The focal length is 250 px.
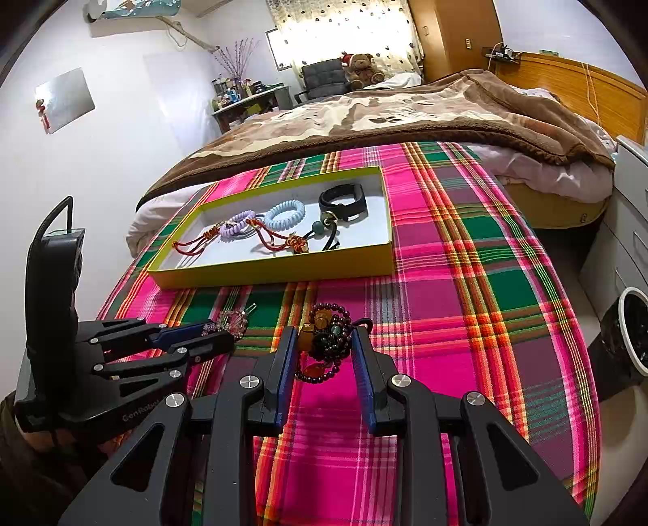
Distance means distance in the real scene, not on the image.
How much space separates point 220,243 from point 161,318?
12.2 cm

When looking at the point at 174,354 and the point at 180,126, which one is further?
the point at 180,126

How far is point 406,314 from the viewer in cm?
16.9

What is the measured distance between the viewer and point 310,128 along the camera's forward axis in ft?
2.861

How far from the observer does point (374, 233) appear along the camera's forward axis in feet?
0.780

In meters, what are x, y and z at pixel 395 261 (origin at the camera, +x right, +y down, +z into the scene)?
(0.062, -0.008, 0.206)

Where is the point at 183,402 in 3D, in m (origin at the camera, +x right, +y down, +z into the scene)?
(-0.044, 0.042, 0.063)

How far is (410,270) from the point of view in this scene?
0.195m

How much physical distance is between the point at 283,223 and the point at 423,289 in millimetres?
170

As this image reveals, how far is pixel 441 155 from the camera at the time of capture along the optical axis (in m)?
0.327

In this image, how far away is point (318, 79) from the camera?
193.7 cm

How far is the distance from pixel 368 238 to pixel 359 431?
0.169 metres

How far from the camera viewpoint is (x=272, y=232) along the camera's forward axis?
25.8 centimetres

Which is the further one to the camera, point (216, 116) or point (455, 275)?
point (216, 116)

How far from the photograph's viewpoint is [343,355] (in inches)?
4.49

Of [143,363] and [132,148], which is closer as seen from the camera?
[143,363]

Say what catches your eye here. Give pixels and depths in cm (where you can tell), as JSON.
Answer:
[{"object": "dark bead bracelet", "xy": [330, 342]}, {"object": "yellow-green tray", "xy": [280, 271], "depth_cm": 21.0}, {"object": "beaded hair clip", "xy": [231, 322], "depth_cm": 20.6}]

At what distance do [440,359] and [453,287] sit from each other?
0.199ft
